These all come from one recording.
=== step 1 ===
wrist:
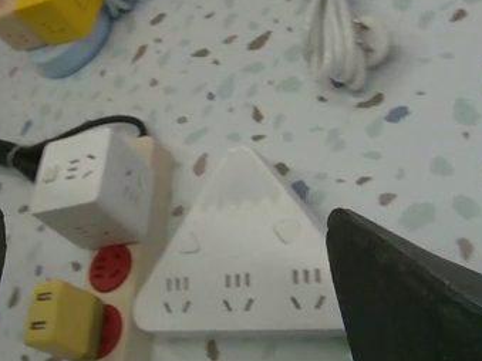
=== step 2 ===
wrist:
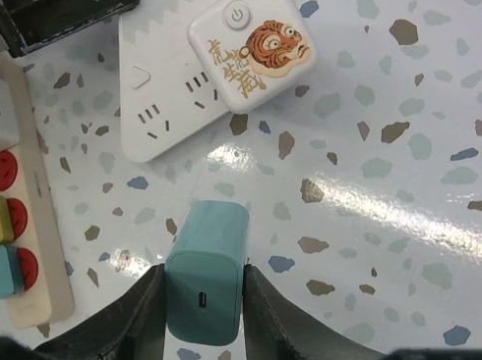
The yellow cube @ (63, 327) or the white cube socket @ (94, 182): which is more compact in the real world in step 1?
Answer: The yellow cube
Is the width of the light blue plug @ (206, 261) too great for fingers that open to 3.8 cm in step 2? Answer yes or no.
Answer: No
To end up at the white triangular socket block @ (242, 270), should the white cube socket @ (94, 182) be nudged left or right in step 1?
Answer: Right
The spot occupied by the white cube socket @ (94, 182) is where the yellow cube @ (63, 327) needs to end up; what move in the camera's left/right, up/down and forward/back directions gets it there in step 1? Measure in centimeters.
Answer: Right 1.6 cm, up 8.6 cm, forward 2.0 cm
